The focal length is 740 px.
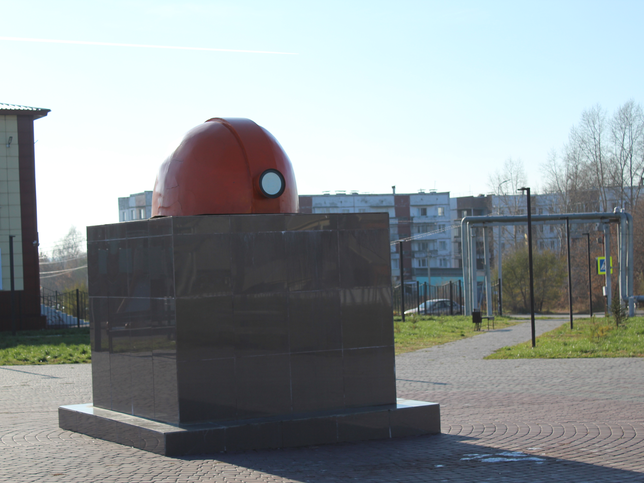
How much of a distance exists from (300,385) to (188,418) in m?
1.24

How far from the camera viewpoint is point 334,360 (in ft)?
26.9

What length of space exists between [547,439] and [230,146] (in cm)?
473

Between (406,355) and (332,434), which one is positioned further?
(406,355)

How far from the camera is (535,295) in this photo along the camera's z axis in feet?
157

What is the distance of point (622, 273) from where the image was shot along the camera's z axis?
31.3 m

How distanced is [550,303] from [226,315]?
45.5 m

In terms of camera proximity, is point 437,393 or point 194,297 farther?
point 437,393

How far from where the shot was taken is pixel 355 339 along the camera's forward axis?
832 centimetres

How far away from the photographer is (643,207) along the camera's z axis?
52795 millimetres

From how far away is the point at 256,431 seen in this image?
755 centimetres

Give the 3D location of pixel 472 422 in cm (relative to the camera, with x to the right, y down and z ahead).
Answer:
(185, 223, 912)

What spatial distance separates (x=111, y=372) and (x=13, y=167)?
80.7 ft

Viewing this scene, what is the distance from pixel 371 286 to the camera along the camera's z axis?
8.47m

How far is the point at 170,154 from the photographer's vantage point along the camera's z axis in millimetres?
8659

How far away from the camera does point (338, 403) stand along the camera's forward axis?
26.8 ft

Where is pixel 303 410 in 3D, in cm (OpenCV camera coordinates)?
(-20, 183, 801)

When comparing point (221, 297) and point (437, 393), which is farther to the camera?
point (437, 393)

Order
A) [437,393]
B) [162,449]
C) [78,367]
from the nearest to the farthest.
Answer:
[162,449]
[437,393]
[78,367]

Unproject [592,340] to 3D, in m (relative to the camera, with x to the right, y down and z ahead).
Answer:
(7.12, 2.61, 19.58)

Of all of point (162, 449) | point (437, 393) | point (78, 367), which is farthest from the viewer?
point (78, 367)

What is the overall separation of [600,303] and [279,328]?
4640cm

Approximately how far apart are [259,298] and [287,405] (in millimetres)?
1192
